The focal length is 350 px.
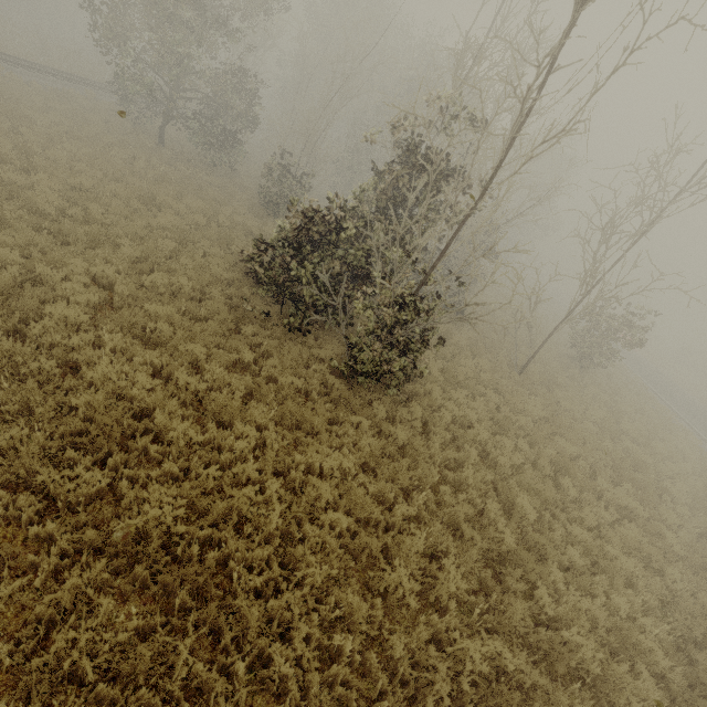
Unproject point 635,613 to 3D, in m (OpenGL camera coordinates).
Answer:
(5.57, -5.13, -6.98)

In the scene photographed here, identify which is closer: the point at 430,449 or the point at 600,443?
the point at 430,449

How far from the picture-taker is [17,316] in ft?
20.4

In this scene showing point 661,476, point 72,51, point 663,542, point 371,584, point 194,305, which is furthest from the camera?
point 72,51

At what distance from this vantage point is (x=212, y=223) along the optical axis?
46.9 feet

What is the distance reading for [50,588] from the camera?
3.86m

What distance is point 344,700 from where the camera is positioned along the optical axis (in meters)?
4.18

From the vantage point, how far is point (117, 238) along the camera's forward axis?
10414 millimetres

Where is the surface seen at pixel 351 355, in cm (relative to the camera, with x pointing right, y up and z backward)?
(-4, -4, -890)

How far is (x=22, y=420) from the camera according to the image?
459cm

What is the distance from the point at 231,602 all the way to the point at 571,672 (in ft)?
18.3

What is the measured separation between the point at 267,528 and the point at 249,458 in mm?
1320

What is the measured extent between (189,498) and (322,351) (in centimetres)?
519

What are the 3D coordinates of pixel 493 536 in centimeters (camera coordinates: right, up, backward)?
(262, -343, -663)

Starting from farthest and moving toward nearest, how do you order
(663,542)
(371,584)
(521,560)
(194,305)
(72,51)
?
(72,51) → (663,542) → (194,305) → (521,560) → (371,584)

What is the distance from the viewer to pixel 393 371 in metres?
8.00

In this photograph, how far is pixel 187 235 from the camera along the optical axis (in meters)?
12.4

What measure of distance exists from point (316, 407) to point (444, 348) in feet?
24.2

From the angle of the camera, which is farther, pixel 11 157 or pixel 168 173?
pixel 168 173

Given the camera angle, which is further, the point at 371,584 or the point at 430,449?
the point at 430,449

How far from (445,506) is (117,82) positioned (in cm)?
2868

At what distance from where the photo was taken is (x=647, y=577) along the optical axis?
8.10 metres
